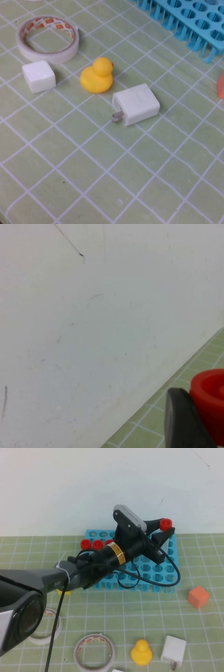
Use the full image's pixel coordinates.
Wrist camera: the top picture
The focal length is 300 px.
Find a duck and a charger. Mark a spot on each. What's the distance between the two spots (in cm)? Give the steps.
Duck: pixel (97, 75), depth ≈ 43.6 cm
Charger: pixel (136, 104), depth ≈ 41.5 cm
Offset across the image ≈ 7.0 cm
Depth offset = 43.6 − 41.5 = 2.1 cm
Total distance = √(offset across the image² + depth offset²) = √(7.0² + 2.1²) = 7.3 cm
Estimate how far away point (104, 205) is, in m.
0.359
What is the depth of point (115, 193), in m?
0.369
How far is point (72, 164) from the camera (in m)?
0.380
